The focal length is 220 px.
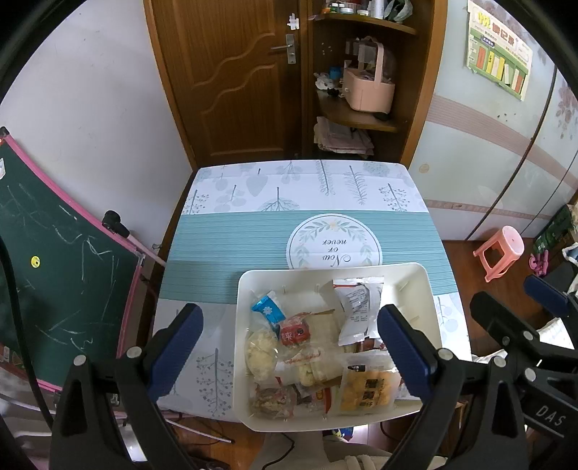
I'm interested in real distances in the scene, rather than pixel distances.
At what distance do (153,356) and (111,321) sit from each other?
637 millimetres

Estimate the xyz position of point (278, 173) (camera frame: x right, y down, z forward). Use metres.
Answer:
(-0.024, -0.204, 0.607)

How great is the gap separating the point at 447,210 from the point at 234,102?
141.5cm

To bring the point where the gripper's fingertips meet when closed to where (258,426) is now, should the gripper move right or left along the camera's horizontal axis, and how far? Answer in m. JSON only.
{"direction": "left", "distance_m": 0.042}

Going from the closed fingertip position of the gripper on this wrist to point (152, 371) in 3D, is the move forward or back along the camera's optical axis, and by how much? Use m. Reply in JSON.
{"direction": "back", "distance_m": 0.071}

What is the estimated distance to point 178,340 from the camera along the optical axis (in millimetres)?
81

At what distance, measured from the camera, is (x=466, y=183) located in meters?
0.812

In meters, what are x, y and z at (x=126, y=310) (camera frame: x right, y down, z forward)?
(-0.490, 0.198, 0.526)

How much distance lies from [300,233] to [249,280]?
7.38 inches

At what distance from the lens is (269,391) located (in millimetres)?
295

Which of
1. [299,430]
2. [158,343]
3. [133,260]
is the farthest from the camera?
[133,260]

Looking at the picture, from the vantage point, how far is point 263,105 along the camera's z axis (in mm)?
1179

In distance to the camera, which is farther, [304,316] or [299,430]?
[304,316]

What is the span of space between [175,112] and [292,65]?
2.653ft

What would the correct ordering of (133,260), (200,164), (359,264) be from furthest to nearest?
1. (200,164)
2. (133,260)
3. (359,264)

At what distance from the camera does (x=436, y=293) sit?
39.2cm

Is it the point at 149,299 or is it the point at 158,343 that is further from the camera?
the point at 149,299

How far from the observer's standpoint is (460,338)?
1.081 feet

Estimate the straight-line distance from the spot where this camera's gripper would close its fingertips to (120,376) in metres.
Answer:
0.099

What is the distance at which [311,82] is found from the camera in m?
1.023

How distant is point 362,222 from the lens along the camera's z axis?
501 mm

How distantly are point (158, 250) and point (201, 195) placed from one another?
0.849 meters

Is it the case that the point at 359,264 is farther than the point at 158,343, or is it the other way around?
the point at 359,264

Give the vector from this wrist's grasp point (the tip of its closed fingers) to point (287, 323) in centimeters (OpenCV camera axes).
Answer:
(0.1, 8.5, 19.8)

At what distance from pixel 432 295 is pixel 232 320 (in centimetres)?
35.9

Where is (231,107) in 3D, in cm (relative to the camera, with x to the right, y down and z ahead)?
(-35.5, -87.6, 118.1)

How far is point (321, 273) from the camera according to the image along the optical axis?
35.8 centimetres
